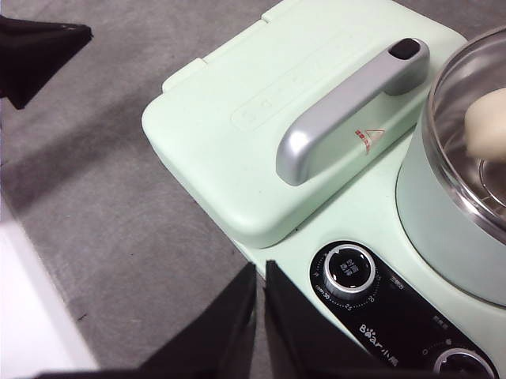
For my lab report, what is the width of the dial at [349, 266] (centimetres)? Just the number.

3.2

